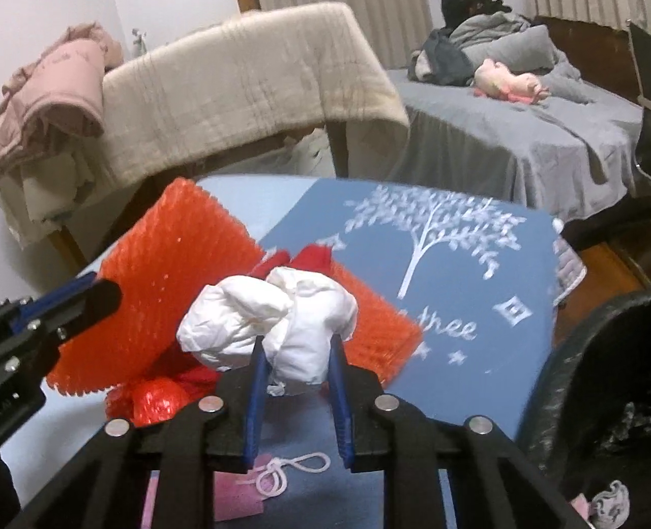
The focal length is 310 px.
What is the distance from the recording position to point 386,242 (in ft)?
1.025

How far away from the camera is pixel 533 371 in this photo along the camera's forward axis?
173 millimetres

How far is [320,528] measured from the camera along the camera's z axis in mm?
125

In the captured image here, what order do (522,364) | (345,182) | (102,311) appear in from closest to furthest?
(102,311)
(522,364)
(345,182)

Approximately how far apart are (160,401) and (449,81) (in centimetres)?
164.9

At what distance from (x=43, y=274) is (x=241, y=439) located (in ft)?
4.102

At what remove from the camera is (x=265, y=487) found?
0.447ft

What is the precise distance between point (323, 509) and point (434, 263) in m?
0.220

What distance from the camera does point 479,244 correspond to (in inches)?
11.19

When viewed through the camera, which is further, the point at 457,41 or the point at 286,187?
the point at 457,41

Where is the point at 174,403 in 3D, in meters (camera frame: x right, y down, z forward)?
(-0.093, 0.088, 0.166)

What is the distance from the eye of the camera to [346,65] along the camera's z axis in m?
0.546

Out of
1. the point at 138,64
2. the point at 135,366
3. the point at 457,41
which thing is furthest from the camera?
the point at 457,41

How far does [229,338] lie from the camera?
0.390 ft

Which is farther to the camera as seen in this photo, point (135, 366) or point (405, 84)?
point (405, 84)

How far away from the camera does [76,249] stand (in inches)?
28.92

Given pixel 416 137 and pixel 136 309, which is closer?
pixel 136 309

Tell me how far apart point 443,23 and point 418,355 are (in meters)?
3.204

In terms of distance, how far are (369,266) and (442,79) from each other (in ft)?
4.798

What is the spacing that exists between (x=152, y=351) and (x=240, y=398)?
101mm

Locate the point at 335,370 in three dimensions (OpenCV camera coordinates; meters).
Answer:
(0.004, 0.035, 0.099)

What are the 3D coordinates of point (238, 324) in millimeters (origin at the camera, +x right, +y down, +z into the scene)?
(-34, 24, 120)

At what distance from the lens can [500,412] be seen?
15.8 cm
